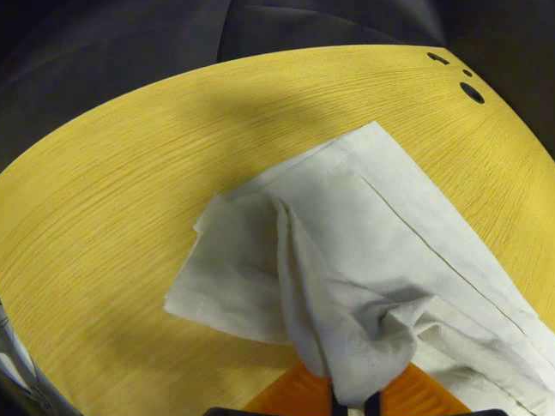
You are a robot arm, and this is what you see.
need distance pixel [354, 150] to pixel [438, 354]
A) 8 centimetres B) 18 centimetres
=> B) 18 centimetres
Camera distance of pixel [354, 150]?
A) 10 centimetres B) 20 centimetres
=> B) 20 centimetres
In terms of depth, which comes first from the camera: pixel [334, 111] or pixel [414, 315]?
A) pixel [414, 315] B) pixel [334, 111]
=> A) pixel [414, 315]
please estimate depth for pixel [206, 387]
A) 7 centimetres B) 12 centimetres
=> B) 12 centimetres
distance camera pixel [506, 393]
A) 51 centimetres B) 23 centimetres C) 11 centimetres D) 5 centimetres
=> C) 11 centimetres
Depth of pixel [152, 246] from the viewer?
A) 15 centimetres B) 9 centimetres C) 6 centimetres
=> A) 15 centimetres
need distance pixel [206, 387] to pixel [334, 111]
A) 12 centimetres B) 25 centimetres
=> B) 25 centimetres
